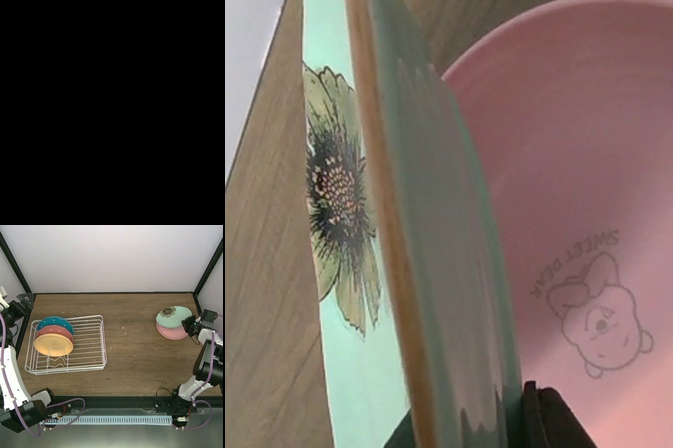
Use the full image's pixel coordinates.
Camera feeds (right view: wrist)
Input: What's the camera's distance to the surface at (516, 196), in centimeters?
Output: That's 20.8 cm.
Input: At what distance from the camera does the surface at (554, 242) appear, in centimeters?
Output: It's roughly 20.1 cm from the lens.
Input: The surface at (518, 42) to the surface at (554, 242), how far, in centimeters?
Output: Looks like 7.1 cm.
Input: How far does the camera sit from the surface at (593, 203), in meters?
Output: 0.189 m from the camera.
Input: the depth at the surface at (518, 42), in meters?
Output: It's 0.190 m away.
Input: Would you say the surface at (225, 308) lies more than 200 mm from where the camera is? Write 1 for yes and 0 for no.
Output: 1
